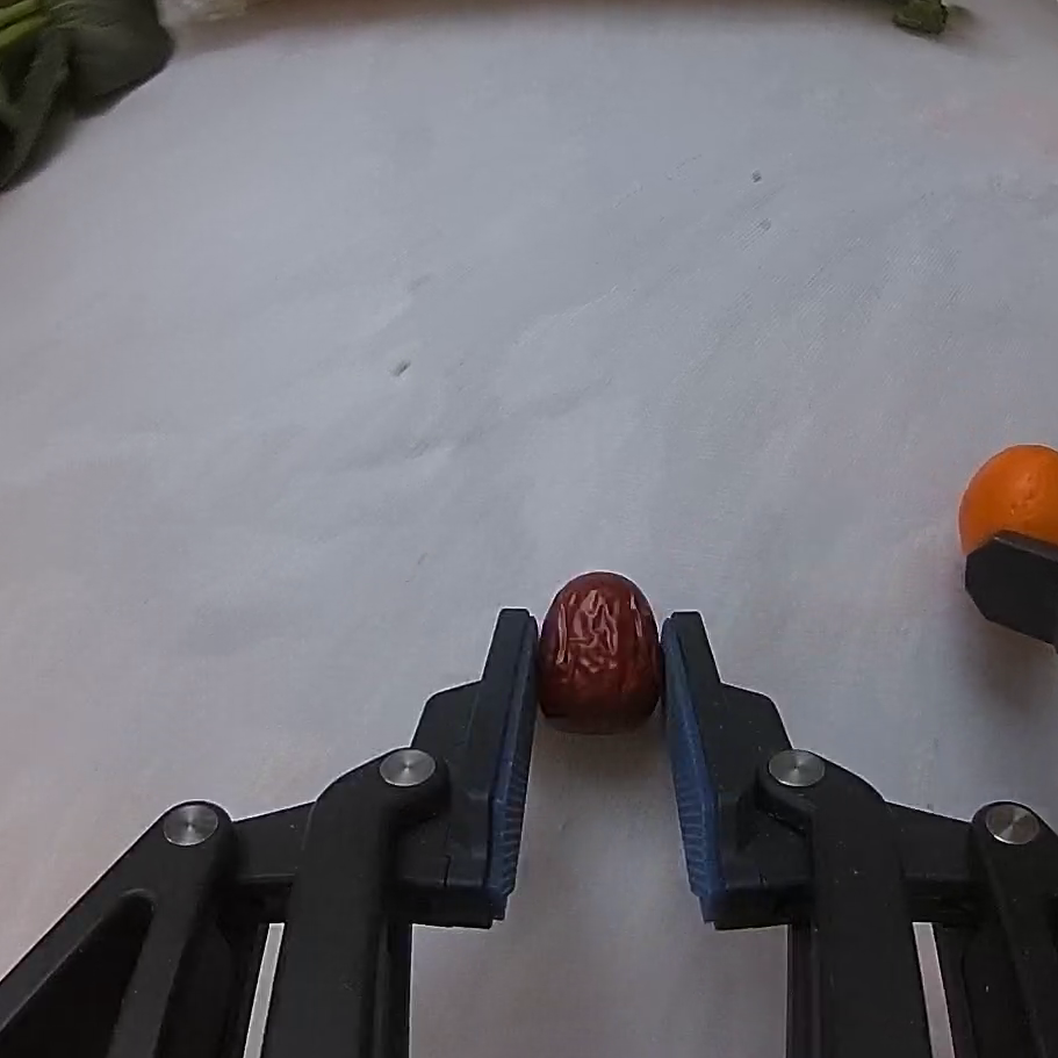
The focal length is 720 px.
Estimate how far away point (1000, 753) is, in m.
0.128
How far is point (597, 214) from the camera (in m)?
0.179
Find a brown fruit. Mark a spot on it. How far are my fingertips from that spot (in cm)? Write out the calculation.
Where the fingertips would meet: pixel (593, 651), depth ≈ 13.1 cm
Brown fruit: pixel (601, 648), depth ≈ 11.1 cm
Ahead = object depth - fingertip depth = 11.1 - 13.1 = -2.0 cm
Right of the fingertips ≈ 0.1 cm
Down from the fingertips ≈ -0.6 cm
Total distance = √(ahead² + right² + down²) = √((-2.0)² + 0.1² + (-0.6)²) = 2.1 cm
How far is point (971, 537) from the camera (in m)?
0.129
